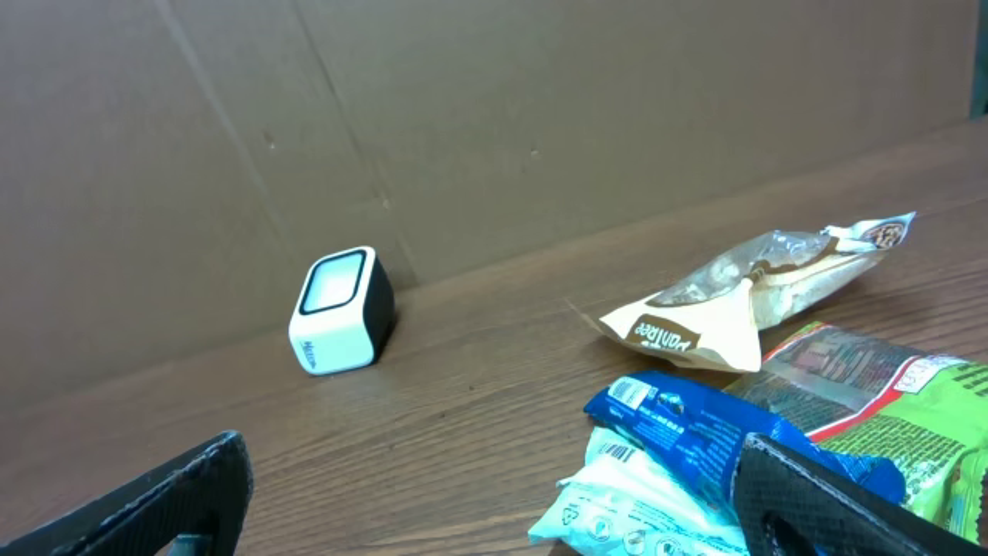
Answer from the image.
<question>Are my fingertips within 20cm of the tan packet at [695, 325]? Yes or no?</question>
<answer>No.</answer>
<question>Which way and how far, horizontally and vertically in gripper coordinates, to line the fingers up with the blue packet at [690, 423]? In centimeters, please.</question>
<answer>Right 10.1cm; down 10.2cm.</answer>
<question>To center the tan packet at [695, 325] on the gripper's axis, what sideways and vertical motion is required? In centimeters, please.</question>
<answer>Right 13.6cm; down 9.8cm.</answer>
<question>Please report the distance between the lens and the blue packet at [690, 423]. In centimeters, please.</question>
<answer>Approximately 25.2cm.</answer>
